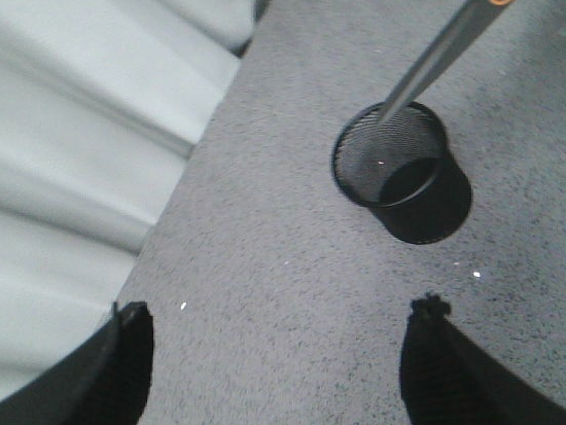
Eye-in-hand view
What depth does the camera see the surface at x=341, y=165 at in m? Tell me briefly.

Its depth is about 0.398 meters.

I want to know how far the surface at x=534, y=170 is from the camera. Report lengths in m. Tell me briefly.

I'd estimate 0.411 meters.

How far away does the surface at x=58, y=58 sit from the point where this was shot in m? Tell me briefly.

I'd say 0.470 meters.

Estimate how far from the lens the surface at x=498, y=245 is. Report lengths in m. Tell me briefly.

Depth: 0.404 meters.

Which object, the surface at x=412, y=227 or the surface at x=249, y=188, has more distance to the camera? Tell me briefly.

The surface at x=249, y=188.

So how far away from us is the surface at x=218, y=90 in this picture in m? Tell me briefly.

It's roughly 0.613 meters from the lens.

